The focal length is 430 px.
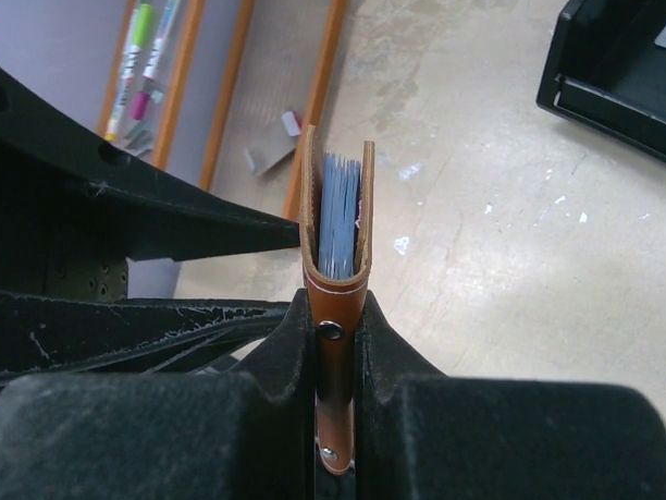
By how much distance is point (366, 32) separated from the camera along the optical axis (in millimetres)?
464

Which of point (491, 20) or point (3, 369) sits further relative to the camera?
point (491, 20)

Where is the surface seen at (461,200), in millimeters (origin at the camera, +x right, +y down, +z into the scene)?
(113, -43, 371)

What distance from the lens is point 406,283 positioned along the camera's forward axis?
15.42 inches

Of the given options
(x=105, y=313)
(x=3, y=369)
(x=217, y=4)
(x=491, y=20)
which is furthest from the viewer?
(x=217, y=4)

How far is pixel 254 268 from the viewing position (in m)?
0.517

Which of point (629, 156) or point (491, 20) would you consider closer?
point (629, 156)

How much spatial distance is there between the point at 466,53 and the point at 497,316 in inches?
9.38

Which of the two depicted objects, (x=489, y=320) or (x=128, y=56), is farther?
(x=128, y=56)

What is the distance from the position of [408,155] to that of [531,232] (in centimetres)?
13.8

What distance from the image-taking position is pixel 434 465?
3.5 centimetres

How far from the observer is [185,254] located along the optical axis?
0.174m

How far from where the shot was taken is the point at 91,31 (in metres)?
0.478

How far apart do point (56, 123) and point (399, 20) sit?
405mm

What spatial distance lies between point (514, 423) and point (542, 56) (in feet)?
1.286

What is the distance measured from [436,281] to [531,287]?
0.079 meters

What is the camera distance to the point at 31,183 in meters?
0.121

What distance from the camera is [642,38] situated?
30.0 cm

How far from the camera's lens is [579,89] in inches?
11.19

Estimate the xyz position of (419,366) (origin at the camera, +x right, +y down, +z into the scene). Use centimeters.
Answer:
(1.7, 2.3, 8.3)

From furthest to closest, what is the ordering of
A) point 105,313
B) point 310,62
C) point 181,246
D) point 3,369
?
point 310,62 > point 181,246 > point 105,313 > point 3,369

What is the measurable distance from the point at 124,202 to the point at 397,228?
0.985 feet

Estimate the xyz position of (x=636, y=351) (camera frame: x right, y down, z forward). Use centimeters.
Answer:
(20.4, 6.8, 28.0)
